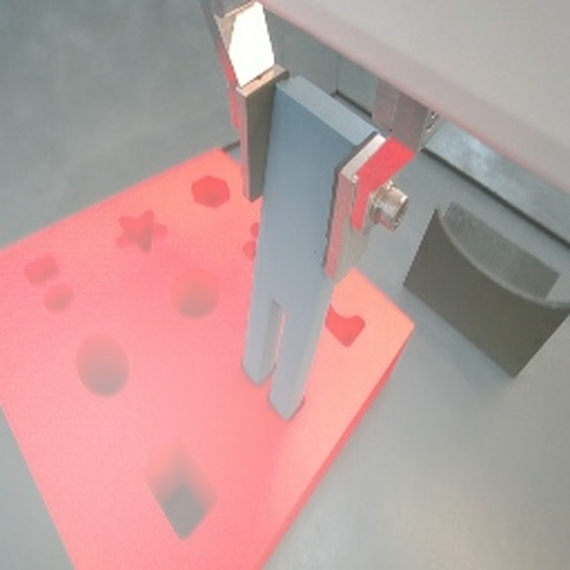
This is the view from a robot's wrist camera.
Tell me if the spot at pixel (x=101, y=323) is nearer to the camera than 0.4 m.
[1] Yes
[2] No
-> 1
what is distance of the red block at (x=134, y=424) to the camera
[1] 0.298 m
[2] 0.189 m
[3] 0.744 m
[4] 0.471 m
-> 2
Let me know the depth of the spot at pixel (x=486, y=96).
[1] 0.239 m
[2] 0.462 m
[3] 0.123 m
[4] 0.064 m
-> 4
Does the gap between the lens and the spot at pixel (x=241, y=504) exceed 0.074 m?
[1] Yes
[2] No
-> 1
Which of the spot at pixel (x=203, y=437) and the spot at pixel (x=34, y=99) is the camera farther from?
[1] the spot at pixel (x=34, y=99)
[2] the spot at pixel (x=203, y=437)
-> 1
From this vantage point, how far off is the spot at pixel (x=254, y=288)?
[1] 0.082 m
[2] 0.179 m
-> 2
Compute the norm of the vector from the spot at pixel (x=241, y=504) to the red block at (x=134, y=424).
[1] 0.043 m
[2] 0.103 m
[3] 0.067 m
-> 3
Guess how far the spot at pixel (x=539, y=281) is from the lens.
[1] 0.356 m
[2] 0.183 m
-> 1
